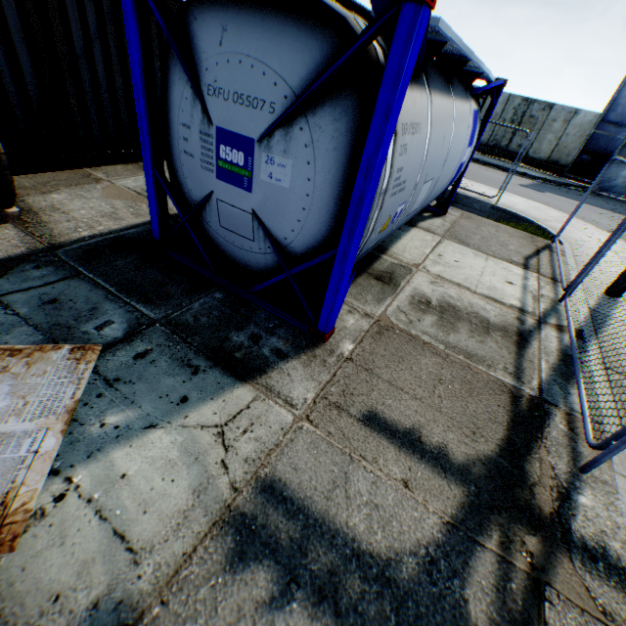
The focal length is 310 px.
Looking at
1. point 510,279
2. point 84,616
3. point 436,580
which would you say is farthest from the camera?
point 510,279

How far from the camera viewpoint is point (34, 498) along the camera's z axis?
6.58 feet

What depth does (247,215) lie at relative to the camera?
3.39 m

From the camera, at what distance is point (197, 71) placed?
119 inches

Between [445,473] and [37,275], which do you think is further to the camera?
[37,275]

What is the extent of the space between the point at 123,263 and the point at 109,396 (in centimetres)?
215

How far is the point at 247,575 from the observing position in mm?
1908

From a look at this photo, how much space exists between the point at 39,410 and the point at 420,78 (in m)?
4.76

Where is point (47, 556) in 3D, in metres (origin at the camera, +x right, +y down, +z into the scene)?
(-1.53, 1.40, 1.81)

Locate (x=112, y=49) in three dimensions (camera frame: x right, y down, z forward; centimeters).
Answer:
(-377, -496, 589)

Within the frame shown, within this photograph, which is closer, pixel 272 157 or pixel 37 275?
pixel 272 157

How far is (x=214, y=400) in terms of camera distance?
280 cm

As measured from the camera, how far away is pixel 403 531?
226cm

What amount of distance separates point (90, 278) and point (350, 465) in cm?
362

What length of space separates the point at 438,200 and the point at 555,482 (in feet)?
24.4

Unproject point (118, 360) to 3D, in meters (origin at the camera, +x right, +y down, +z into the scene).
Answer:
(-1.82, 0.44, 2.94)

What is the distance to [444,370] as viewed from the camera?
3682 millimetres

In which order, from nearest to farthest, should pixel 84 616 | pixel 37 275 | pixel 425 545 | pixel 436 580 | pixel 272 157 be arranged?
pixel 84 616
pixel 436 580
pixel 425 545
pixel 272 157
pixel 37 275

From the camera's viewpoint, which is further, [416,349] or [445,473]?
[416,349]

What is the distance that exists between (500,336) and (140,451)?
4531mm

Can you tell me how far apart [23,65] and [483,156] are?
2266 centimetres

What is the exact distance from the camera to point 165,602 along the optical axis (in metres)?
1.75

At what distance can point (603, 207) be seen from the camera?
15156mm
